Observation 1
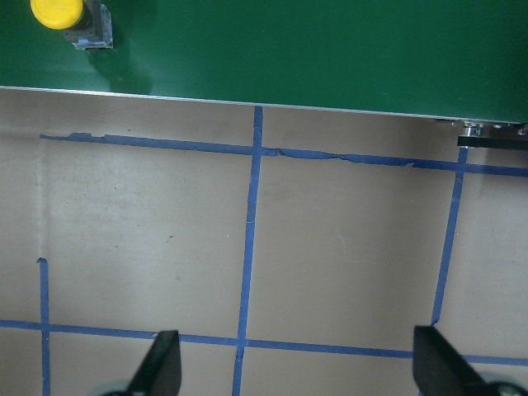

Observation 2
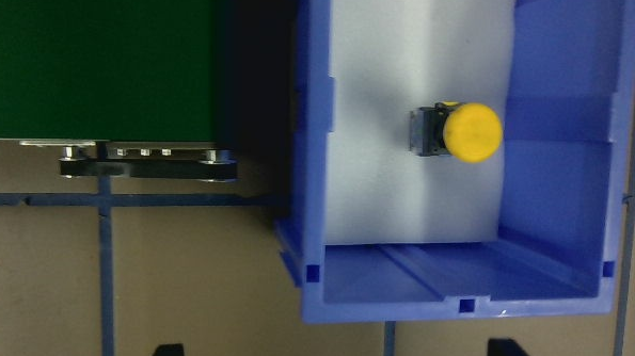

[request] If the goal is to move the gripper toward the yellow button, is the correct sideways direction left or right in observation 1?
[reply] left
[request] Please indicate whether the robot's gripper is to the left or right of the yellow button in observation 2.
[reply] left
